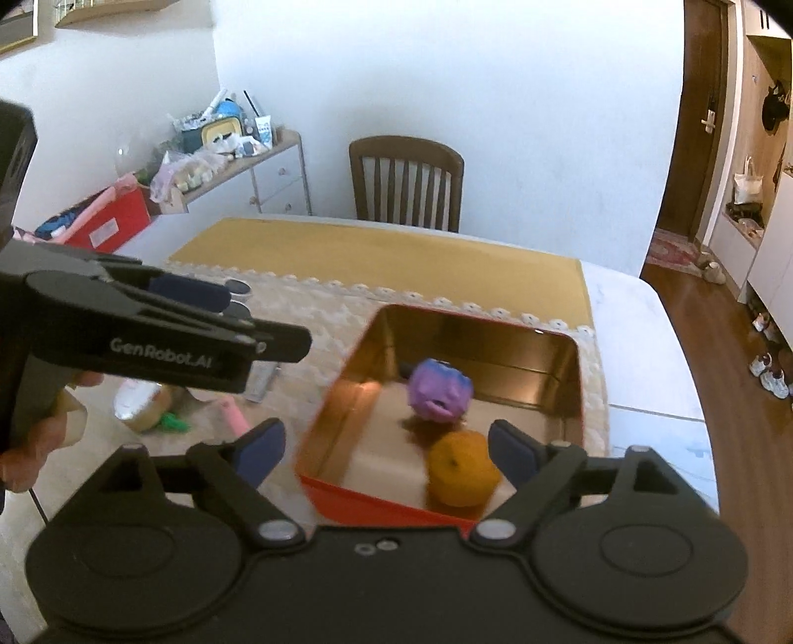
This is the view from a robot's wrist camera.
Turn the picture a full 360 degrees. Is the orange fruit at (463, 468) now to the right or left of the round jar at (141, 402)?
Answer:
right
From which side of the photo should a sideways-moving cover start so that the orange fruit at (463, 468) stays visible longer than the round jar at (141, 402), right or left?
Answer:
left
